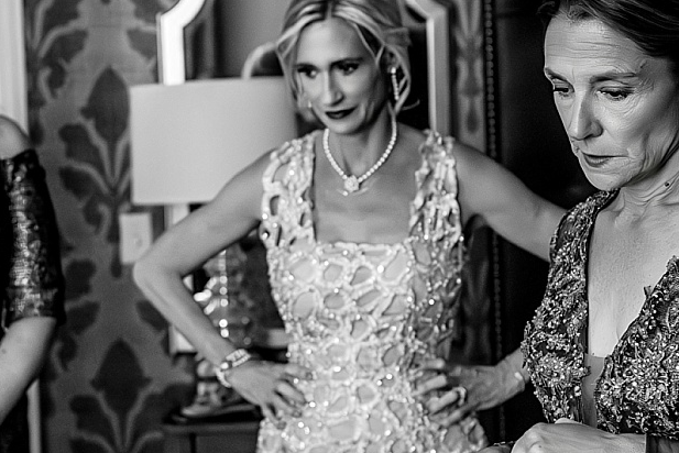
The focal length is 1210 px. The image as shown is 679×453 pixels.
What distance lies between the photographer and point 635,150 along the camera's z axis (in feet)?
4.80

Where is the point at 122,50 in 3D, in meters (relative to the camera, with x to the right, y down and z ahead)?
(-0.63, -0.51, 3.47)

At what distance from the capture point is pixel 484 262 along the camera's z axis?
137 inches

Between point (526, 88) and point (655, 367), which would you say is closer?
point (655, 367)

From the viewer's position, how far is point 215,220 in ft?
8.53

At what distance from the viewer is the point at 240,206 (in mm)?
2560

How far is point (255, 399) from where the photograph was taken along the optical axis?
252cm

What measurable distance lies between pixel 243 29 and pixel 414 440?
1.50m

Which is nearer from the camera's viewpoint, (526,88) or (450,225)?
(450,225)

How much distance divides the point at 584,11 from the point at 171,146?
67.9 inches

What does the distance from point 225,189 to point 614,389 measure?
4.39 ft

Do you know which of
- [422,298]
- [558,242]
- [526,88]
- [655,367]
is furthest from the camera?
[526,88]

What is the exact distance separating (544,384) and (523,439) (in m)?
0.23

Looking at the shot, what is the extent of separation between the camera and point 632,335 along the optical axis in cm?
141

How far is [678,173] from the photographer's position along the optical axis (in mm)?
1498

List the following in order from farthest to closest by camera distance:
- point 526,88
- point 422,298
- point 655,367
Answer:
point 526,88, point 422,298, point 655,367

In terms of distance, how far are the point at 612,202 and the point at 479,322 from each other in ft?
6.01

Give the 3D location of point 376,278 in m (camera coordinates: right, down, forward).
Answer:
(0.07, 0.10, 2.38)

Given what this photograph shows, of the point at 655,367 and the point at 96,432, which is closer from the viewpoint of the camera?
the point at 655,367

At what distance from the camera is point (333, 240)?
96.1 inches

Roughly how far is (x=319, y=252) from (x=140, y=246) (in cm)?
117

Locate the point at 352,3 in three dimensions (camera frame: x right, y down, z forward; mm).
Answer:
(27, -447, 2416)

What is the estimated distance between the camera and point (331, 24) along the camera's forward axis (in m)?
2.42
